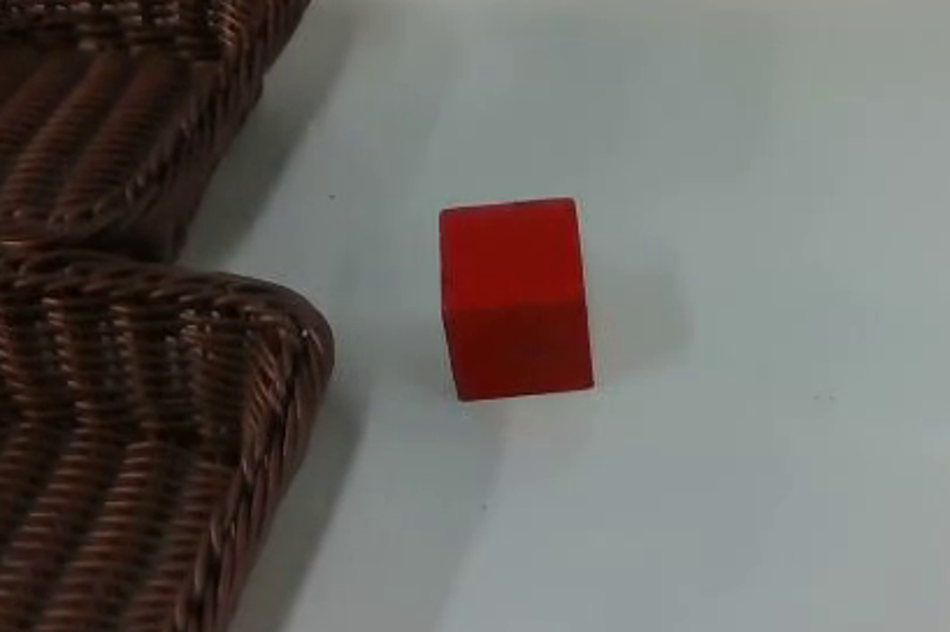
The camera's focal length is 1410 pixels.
Measured across, the red cube comes to 5 centimetres.
Tip to tip, the red cube measures about 7 centimetres.
Along the camera's viewing axis, the red cube is 48 centimetres out.
